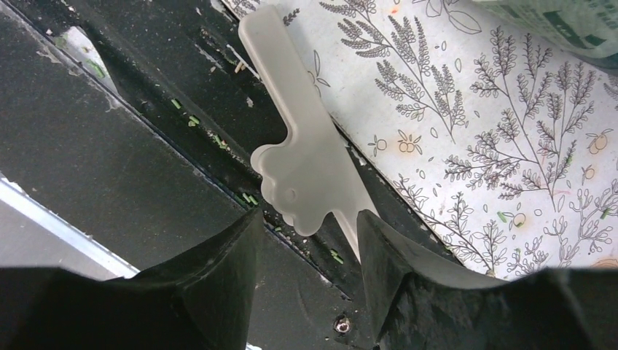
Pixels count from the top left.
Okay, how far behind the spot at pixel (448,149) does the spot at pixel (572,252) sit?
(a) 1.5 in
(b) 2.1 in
a
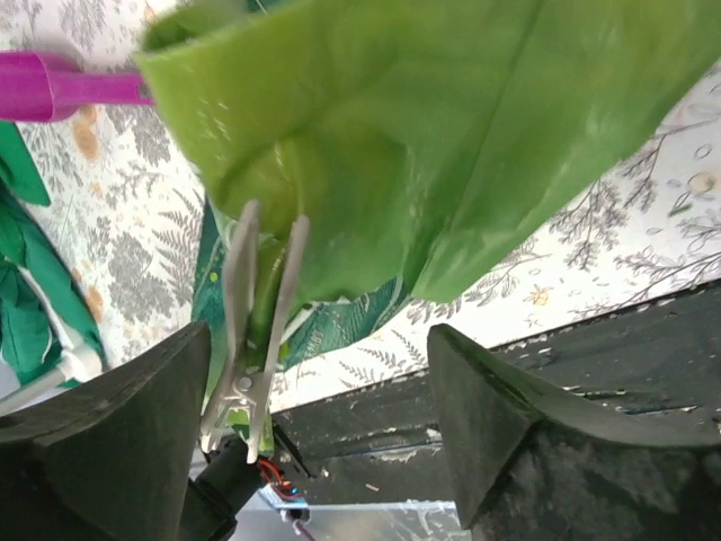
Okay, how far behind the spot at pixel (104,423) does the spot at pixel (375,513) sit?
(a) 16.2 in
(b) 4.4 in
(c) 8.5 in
a
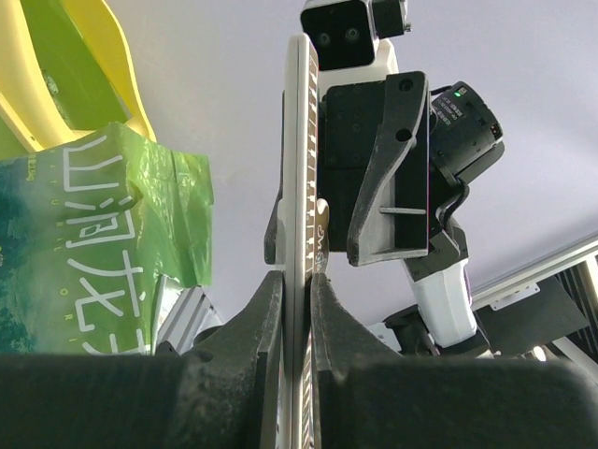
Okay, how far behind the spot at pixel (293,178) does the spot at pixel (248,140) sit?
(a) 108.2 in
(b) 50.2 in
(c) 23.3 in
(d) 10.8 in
c
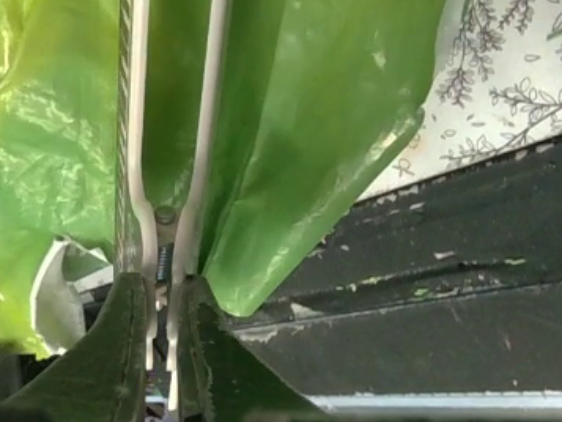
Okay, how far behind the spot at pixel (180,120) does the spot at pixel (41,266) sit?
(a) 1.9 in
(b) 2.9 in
a
